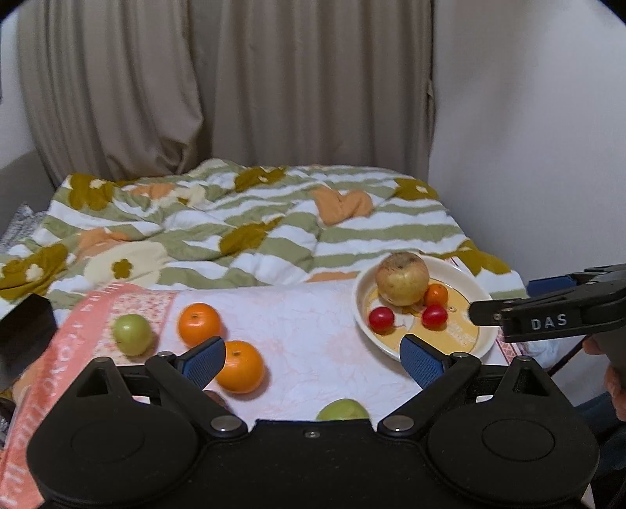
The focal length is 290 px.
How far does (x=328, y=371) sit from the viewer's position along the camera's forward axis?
1.036 feet

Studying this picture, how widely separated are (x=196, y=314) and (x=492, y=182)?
1.014 meters

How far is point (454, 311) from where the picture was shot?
374mm

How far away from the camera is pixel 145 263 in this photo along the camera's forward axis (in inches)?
28.79

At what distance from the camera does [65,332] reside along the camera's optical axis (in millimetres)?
319

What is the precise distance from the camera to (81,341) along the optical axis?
0.321 m

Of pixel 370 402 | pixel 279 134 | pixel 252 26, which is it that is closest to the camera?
pixel 370 402

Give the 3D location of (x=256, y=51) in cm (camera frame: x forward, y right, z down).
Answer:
(102.9, -25.7, -100.6)

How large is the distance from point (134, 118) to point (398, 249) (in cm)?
127.3

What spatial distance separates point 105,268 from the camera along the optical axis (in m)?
0.687

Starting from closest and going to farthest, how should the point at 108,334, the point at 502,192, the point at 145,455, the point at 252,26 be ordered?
the point at 145,455, the point at 108,334, the point at 502,192, the point at 252,26

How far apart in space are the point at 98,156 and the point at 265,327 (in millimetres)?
1454

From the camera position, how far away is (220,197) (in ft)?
3.486

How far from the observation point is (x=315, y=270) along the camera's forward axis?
74.2 centimetres

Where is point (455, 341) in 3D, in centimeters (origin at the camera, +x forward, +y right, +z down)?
(33.5, 18.1, 8.7)

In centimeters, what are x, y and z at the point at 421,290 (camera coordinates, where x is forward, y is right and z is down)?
(35.2, 13.7, 2.2)

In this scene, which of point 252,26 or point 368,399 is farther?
point 252,26

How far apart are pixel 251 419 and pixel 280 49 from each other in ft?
4.541

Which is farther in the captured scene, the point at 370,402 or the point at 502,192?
the point at 502,192

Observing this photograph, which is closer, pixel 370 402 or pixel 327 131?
pixel 370 402

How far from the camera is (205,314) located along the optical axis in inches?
12.86

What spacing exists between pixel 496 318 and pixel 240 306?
31.5 centimetres

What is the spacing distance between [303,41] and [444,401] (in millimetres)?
1420
